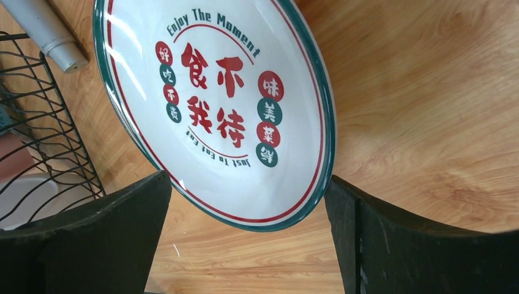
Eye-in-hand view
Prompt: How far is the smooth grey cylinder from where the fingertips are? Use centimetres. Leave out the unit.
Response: 25.4

